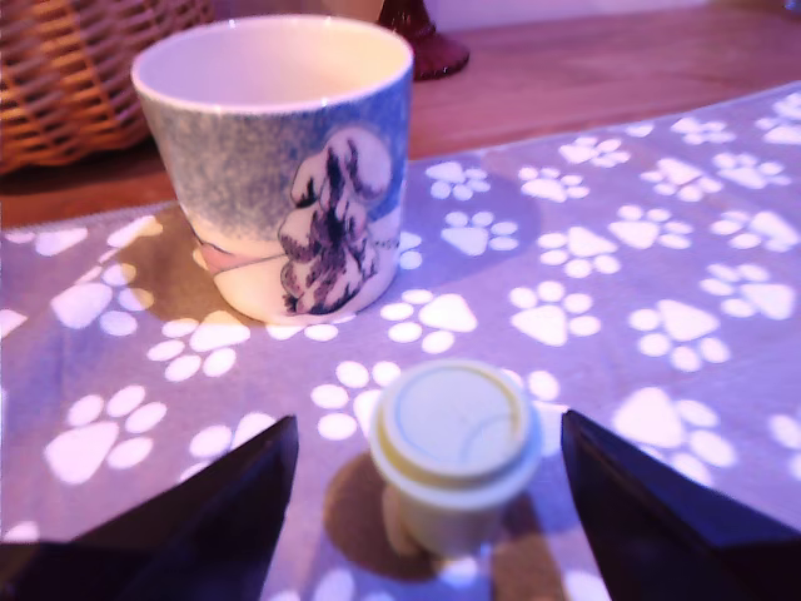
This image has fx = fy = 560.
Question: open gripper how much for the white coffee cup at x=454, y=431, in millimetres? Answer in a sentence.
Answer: To fit around the white coffee cup at x=454, y=431, the fingers should spread 33 millimetres.

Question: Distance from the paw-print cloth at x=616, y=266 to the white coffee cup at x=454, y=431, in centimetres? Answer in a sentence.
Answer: The vector from the white coffee cup at x=454, y=431 to the paw-print cloth at x=616, y=266 has a length of 14 centimetres.

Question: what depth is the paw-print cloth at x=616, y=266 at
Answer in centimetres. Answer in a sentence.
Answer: The camera sees the paw-print cloth at x=616, y=266 at a depth of 22 centimetres.

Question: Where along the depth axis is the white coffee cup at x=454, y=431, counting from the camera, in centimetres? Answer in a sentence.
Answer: The distance between the lens and the white coffee cup at x=454, y=431 is 11 centimetres.

